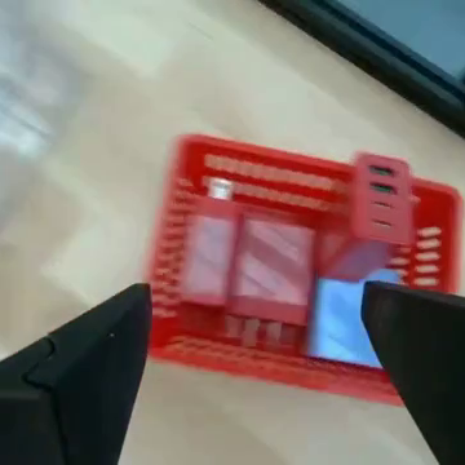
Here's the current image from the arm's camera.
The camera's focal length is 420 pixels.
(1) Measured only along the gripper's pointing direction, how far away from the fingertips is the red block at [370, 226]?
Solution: about 7.8 cm
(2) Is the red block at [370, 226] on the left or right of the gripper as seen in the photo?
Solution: right
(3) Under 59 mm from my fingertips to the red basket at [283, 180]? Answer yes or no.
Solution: no
